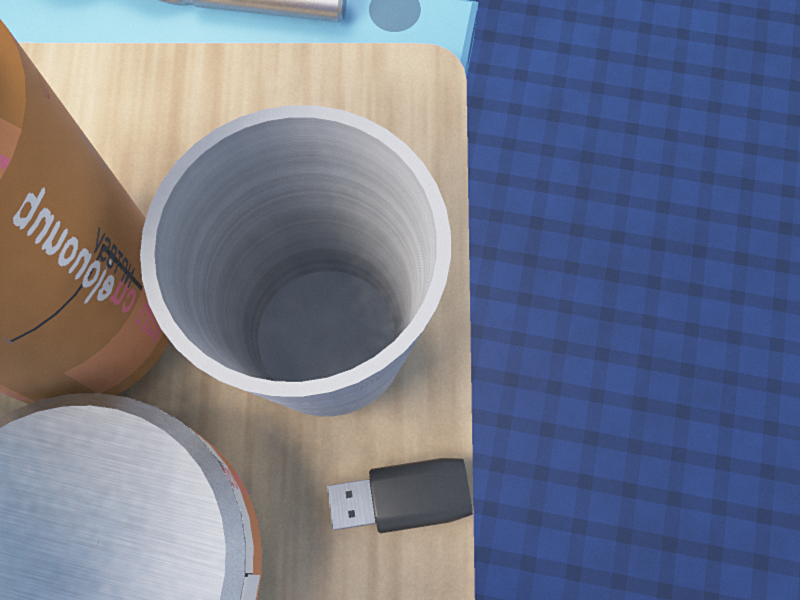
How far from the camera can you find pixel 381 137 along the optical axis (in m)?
0.20

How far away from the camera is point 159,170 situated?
28.6 cm

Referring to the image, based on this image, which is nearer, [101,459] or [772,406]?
[101,459]

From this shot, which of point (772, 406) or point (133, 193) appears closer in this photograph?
point (133, 193)

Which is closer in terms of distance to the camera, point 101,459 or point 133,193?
point 101,459

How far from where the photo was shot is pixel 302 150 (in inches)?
8.38

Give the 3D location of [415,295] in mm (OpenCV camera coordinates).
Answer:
(4, -1, 223)

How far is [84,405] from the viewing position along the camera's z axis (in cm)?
22.8

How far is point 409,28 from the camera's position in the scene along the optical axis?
11.94 inches

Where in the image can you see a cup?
(297,256)

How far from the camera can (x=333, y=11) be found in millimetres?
295

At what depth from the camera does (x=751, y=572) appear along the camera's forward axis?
87.4 centimetres

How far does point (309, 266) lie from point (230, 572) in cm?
9.1

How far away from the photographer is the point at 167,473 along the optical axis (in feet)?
0.73

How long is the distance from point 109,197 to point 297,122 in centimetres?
4.6

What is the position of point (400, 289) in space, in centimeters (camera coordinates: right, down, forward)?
(0.0, -0.3, 24.6)

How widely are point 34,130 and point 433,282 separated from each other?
0.269 ft

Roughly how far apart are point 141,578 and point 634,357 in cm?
78.4
